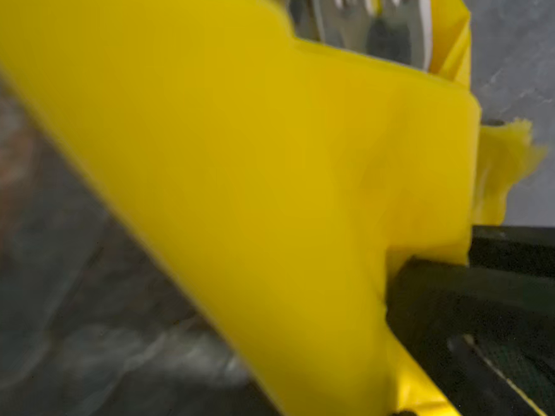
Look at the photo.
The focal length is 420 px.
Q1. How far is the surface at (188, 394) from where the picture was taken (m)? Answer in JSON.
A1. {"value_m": 0.077}

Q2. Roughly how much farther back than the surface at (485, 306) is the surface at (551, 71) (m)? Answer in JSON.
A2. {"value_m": 0.045}

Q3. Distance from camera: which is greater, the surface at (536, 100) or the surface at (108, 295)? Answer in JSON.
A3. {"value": "surface at (536, 100)"}

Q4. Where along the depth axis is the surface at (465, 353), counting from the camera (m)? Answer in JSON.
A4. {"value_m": 0.079}

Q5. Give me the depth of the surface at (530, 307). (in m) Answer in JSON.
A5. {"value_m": 0.064}

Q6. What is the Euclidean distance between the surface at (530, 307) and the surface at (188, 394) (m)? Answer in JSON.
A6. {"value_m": 0.059}

